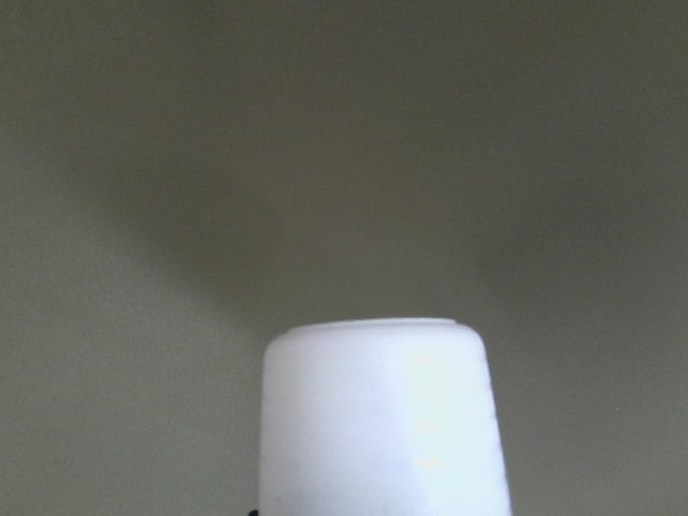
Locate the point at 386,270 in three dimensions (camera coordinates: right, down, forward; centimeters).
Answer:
(1.8, 0.4, 21.1)

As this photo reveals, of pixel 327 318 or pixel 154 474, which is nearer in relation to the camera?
pixel 327 318

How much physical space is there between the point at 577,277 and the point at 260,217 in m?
0.14

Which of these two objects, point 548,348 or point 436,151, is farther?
point 548,348

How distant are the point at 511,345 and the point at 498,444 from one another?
5.69 inches

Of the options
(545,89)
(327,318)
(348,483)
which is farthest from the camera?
(327,318)

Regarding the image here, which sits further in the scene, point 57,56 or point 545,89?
point 545,89

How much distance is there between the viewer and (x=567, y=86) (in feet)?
0.55

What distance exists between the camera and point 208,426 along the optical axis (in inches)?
10.62

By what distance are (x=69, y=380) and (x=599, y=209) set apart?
0.806ft

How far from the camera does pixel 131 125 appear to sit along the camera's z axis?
15.8cm

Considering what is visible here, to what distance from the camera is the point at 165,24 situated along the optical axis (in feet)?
0.46

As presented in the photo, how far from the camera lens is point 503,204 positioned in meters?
0.19

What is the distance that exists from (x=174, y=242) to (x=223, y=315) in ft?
0.14

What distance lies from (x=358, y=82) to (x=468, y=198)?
0.06 metres

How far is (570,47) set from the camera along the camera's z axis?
0.16 metres

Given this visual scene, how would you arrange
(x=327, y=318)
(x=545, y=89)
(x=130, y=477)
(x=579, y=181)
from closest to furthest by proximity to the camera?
(x=545, y=89) → (x=579, y=181) → (x=327, y=318) → (x=130, y=477)

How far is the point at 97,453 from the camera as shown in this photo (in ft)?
0.90

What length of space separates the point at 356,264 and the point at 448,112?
7.2 cm

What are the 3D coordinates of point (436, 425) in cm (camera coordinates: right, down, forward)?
(1.9, 3.4, 10.3)

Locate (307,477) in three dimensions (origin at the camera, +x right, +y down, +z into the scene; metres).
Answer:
(-0.007, 0.043, 0.100)

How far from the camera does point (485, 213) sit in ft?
0.64

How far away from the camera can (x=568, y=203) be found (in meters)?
0.20
